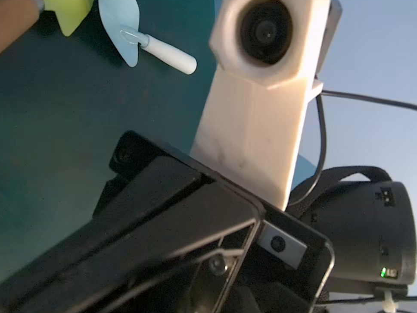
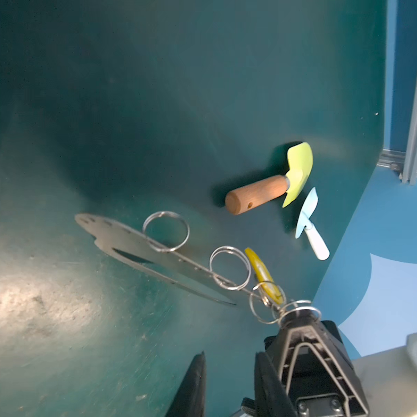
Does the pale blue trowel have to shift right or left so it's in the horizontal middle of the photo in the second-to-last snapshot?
right

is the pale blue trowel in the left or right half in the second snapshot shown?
right

